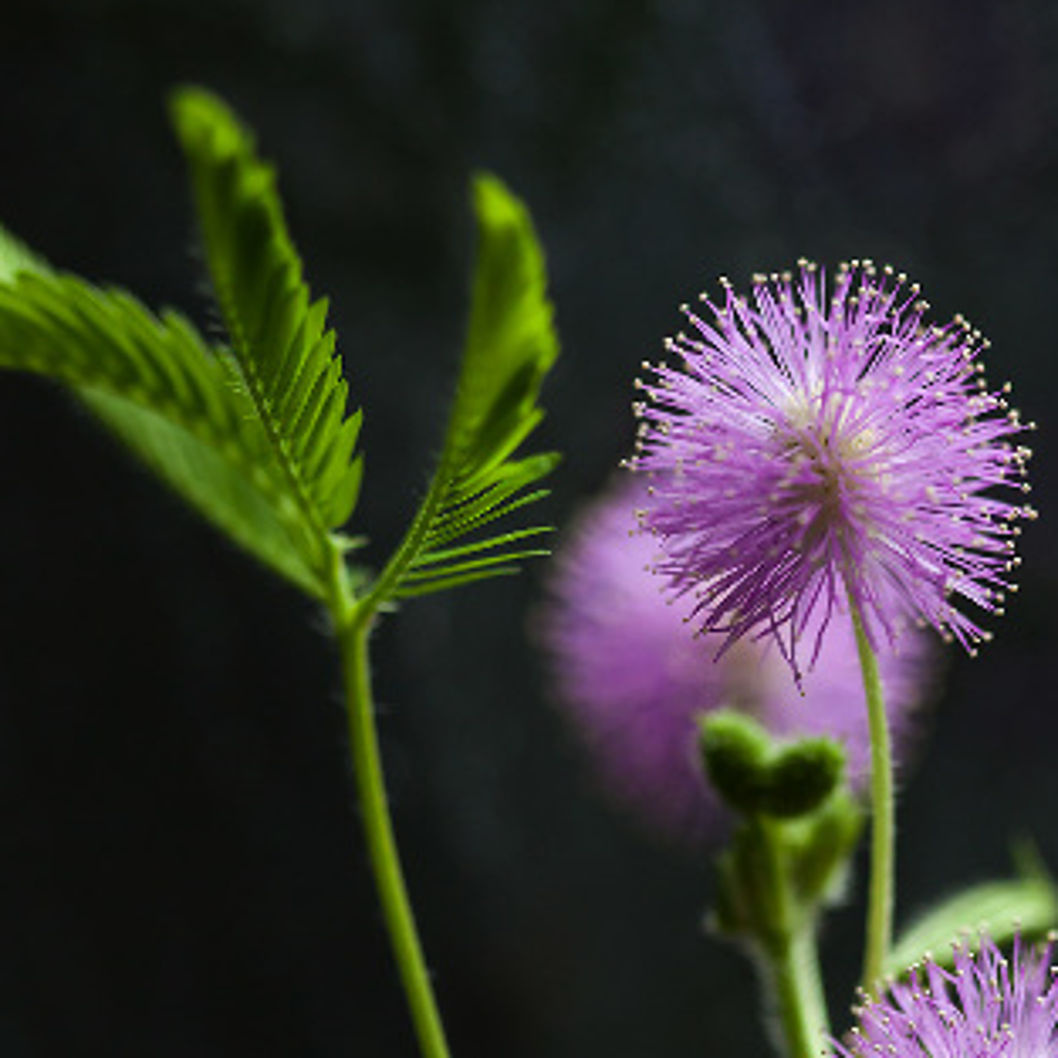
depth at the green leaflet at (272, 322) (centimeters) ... 13.9
